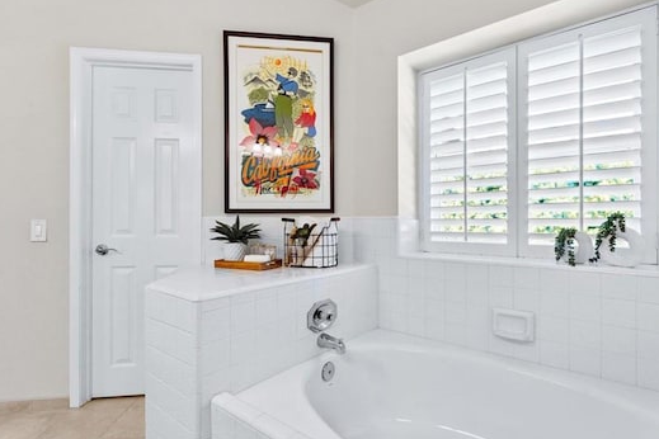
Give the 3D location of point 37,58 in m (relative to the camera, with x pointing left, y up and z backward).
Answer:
(1.58, 0.87, -2.18)

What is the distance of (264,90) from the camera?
7.35 feet

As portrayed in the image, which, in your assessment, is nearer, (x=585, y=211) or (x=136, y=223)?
(x=585, y=211)

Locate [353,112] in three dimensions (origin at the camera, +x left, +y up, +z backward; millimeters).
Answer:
(-153, 653, -2326)

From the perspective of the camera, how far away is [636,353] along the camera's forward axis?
1299 millimetres

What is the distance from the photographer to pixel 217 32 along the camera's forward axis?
7.38ft

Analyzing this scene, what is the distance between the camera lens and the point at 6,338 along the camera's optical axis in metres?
2.16

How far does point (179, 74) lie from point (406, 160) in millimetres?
1433

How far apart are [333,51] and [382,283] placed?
4.60 feet

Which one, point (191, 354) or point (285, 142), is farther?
point (285, 142)

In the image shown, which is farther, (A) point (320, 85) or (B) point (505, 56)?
(A) point (320, 85)

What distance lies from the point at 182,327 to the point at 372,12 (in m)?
1.99

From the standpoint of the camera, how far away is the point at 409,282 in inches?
77.7

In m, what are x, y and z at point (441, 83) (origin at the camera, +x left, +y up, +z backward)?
(-0.64, 0.78, -2.15)

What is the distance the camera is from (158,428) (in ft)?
4.69

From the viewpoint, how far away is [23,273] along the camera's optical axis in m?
2.17

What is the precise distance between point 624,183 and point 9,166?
3024mm

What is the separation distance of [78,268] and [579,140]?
2.62 meters

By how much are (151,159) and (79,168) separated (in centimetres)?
36

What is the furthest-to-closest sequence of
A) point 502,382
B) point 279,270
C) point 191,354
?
point 279,270 > point 502,382 > point 191,354

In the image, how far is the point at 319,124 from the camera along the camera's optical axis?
2.29 metres

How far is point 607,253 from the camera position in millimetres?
1461

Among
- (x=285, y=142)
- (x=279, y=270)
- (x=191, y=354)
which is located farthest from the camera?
(x=285, y=142)
